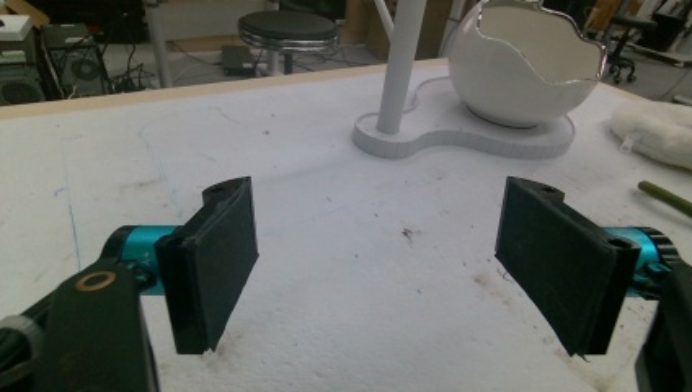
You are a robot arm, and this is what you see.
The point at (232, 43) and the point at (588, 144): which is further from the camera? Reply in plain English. The point at (232, 43), it's more distant.
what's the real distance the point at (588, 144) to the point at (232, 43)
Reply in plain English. Best guess: 2321 millimeters.
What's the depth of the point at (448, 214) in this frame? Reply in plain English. The point at (448, 214) sits about 249 millimeters away.
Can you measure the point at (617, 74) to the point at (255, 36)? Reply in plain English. Somewhere around 2914 millimeters.
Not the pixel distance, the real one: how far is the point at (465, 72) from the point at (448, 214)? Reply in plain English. Close to 153 millimeters.
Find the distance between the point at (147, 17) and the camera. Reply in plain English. I'd estimate 1470 millimeters.
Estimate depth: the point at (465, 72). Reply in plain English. It's about 326 millimeters away.
